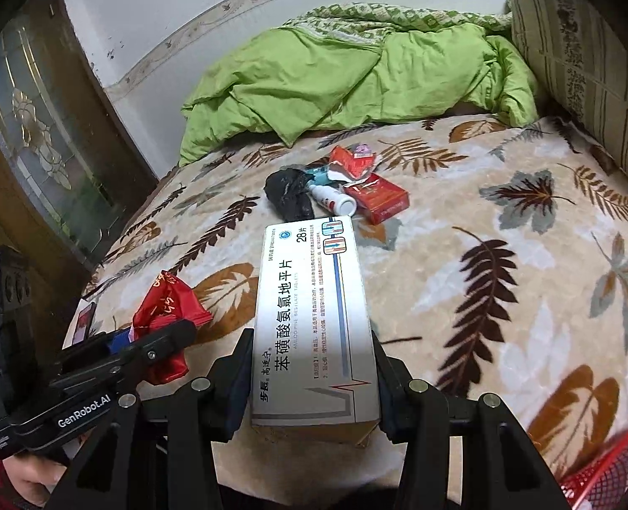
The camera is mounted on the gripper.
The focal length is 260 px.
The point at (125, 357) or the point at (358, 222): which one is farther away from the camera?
the point at (358, 222)
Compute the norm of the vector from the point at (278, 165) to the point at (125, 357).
47.0cm
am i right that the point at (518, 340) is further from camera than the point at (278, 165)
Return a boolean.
false
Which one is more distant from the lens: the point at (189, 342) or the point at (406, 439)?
the point at (189, 342)
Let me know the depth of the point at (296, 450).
15.1cm
